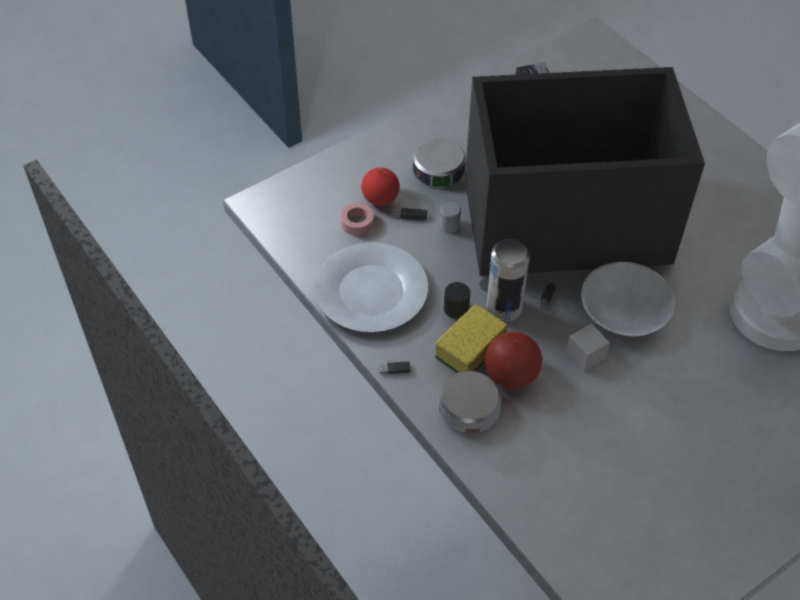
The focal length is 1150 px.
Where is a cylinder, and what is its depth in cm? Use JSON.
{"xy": [456, 300], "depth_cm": 165.7}
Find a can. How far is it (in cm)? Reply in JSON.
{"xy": [469, 402], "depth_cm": 155.9}
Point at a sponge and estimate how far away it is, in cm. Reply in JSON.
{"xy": [469, 340], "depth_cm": 161.8}
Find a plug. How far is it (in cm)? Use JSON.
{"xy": [409, 213], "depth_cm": 180.0}
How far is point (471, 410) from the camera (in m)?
1.551
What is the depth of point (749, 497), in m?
1.513
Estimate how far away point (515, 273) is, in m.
1.591
